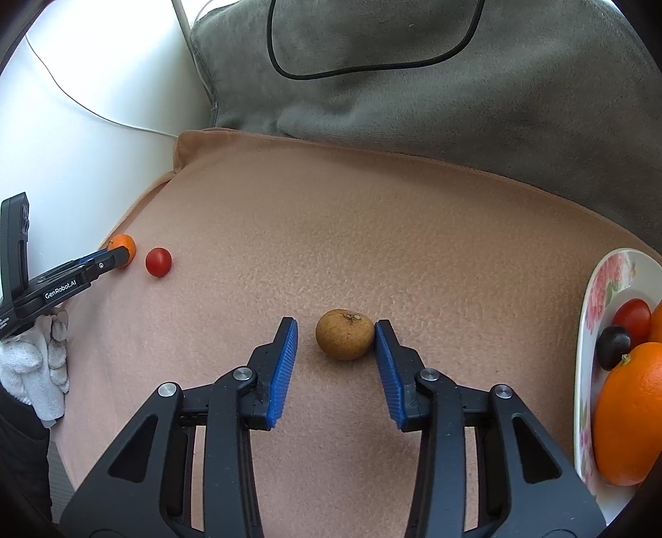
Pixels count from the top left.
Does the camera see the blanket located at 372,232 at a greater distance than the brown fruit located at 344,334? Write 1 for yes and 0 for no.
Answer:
1
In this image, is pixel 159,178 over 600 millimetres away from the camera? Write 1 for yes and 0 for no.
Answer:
0
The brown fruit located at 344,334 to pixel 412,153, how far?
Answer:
152 millimetres
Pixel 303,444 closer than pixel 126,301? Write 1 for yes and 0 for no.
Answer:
1
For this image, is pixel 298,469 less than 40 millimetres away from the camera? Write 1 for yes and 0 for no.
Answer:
0
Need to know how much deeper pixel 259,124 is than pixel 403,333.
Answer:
149 millimetres
